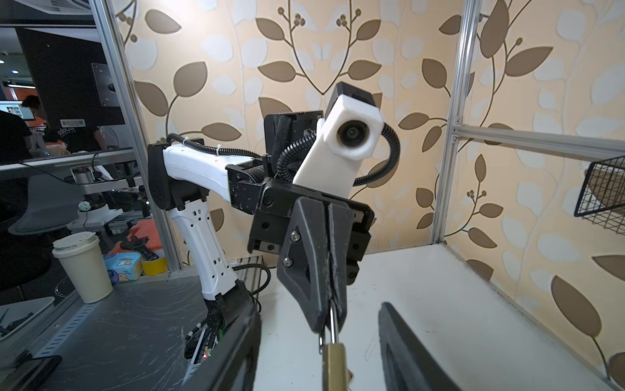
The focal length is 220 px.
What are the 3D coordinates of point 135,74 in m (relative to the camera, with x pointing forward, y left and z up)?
(0.609, 0.517, 0.301)

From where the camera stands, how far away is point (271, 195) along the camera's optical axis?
0.17 meters

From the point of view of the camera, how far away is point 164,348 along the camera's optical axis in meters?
0.52

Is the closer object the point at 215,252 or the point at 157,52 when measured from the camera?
the point at 215,252

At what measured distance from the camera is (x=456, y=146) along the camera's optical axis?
805mm

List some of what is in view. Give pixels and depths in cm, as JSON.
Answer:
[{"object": "small brass padlock", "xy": [334, 367], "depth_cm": 9.1}]

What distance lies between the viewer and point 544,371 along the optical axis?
45.2 centimetres

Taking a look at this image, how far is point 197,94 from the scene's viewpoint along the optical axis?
0.65m

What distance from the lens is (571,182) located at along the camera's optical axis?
1.603ft

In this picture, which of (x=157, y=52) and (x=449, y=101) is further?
(x=449, y=101)

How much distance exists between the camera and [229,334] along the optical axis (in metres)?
0.08

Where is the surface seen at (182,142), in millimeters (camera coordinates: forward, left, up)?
(388, 246, 78)

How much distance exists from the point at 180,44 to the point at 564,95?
0.96 metres

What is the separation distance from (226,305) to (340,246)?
0.44 meters

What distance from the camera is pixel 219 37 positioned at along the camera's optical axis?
0.61 metres

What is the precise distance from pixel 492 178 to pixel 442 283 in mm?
343

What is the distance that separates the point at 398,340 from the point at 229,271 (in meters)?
0.49

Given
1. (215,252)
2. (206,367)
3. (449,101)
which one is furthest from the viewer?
(449,101)
